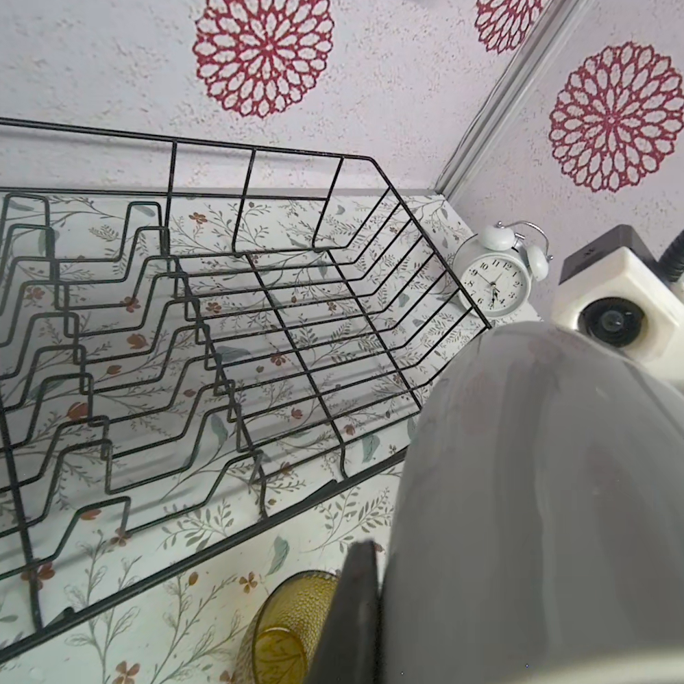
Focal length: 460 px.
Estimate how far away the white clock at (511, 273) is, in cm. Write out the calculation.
Physical size ≈ 11.6 cm
Opposite edges: (483, 228), (528, 299)
Size in the image = sqrt((528 - 483)^2 + (299 - 228)^2) = 84 px
Depth = focal length * physical size / size in the image = 460 * 11.6 / 84 = 63.5 cm
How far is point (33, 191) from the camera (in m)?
0.433
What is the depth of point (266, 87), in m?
0.539
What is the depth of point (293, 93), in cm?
56.7
